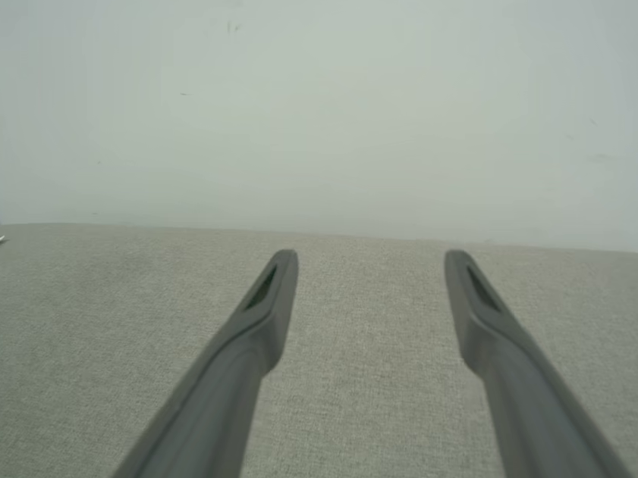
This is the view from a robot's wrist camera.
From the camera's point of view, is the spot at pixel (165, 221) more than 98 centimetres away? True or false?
false
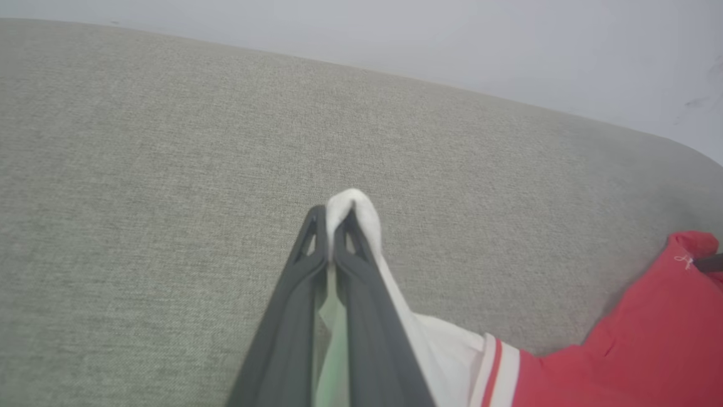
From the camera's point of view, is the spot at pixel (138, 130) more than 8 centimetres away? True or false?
true
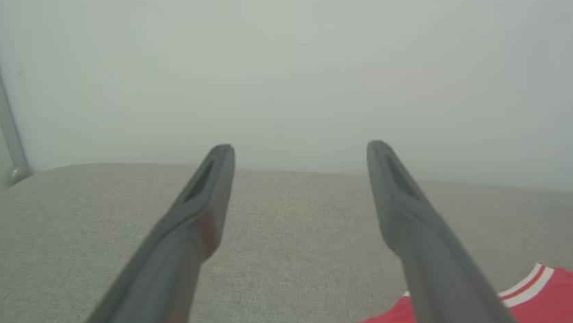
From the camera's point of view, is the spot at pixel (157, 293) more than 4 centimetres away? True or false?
true
